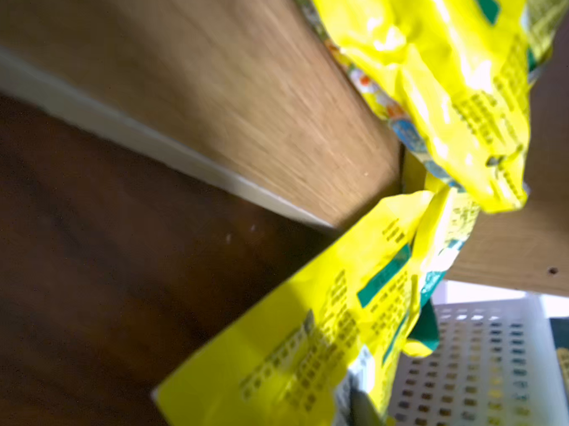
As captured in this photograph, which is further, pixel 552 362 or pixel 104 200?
pixel 552 362

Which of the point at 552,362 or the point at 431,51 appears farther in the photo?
the point at 552,362

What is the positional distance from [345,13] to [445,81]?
0.032 metres

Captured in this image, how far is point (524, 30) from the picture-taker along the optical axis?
3.13 inches

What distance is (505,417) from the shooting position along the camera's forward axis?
0.498 feet

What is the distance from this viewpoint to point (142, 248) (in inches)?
2.48

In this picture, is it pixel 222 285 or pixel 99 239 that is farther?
pixel 222 285

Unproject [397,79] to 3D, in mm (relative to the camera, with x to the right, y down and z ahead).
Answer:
(31, -34, 77)

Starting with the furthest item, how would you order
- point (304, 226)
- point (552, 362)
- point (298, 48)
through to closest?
point (552, 362)
point (304, 226)
point (298, 48)

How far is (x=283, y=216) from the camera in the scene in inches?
3.95

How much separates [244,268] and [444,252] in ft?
0.327

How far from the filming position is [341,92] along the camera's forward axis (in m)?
0.096

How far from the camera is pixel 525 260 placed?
0.645 feet

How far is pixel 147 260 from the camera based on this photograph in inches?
2.52

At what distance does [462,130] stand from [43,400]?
11.5 centimetres

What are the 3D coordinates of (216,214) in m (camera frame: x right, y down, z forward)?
(-0.018, 0.001, 0.078)

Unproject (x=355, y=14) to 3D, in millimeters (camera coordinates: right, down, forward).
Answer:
(17, -45, 69)

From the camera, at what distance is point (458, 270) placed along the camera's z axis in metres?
0.219

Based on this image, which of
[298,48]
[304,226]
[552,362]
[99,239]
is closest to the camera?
[99,239]

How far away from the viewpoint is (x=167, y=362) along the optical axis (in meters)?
0.070

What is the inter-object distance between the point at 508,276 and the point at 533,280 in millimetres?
15

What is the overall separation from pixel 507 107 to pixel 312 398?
95 millimetres
